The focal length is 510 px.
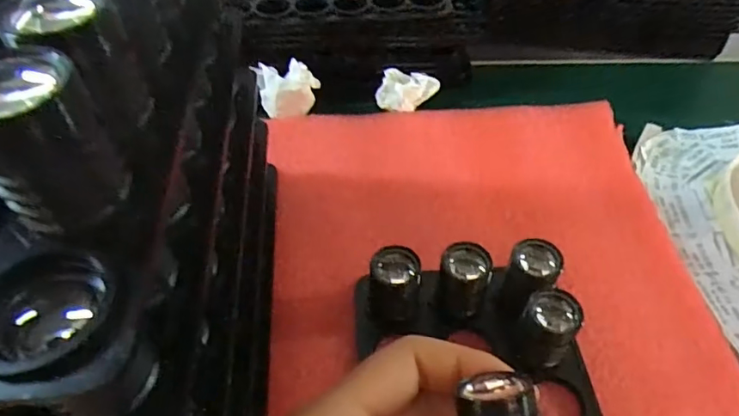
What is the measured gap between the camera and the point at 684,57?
15.95 inches

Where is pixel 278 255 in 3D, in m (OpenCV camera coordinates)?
(-0.048, 0.025, 0.274)

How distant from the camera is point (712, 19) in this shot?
385 millimetres

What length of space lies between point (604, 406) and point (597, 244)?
0.290 feet

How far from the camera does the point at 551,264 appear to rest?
23.3cm

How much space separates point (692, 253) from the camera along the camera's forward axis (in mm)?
283

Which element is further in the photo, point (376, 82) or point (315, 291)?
point (376, 82)

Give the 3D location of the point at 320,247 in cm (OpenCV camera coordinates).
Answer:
(-2.6, 2.1, 27.3)

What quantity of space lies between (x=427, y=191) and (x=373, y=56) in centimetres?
11.9

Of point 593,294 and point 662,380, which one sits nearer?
point 662,380

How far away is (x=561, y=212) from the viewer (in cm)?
29.1

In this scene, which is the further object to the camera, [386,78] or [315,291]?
[386,78]

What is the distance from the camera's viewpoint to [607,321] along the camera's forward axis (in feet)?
0.811

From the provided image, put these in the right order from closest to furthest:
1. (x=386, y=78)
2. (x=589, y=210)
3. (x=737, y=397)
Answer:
(x=737, y=397) < (x=589, y=210) < (x=386, y=78)

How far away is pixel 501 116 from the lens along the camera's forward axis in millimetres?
340

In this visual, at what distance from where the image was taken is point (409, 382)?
16.6 centimetres

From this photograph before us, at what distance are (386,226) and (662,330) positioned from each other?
0.472 feet

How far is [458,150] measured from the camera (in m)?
0.320

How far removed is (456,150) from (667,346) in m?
0.154

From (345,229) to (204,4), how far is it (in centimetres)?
18.0

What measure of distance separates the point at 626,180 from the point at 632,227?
36 millimetres

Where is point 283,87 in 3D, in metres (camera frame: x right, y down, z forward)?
(-0.056, -0.079, 0.335)

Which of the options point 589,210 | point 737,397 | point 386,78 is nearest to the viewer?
point 737,397
